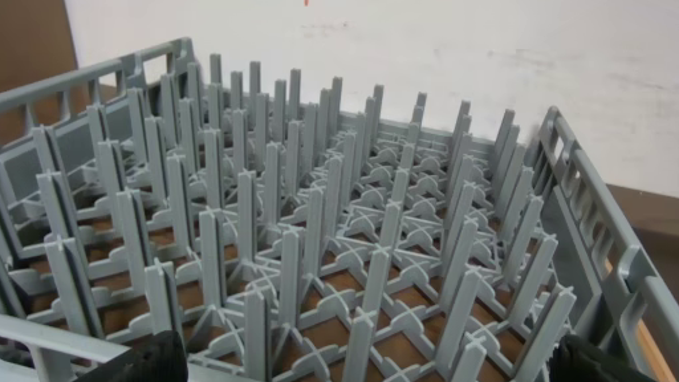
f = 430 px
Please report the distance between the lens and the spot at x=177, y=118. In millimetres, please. 544mm.
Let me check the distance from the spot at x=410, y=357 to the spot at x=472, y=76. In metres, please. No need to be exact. 0.39m.
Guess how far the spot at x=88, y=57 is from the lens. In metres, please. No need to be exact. 0.67m.
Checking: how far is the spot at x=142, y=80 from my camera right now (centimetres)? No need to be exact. 50cm.
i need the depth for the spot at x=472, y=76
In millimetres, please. 551mm.
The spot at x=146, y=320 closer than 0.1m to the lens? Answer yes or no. No.
